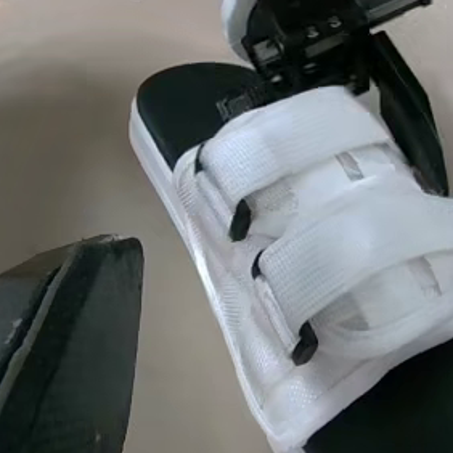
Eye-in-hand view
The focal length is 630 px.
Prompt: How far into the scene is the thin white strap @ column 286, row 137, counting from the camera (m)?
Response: The thin white strap @ column 286, row 137 sits about 0.186 meters away.

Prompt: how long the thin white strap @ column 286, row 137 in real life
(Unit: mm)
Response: 55 millimeters.

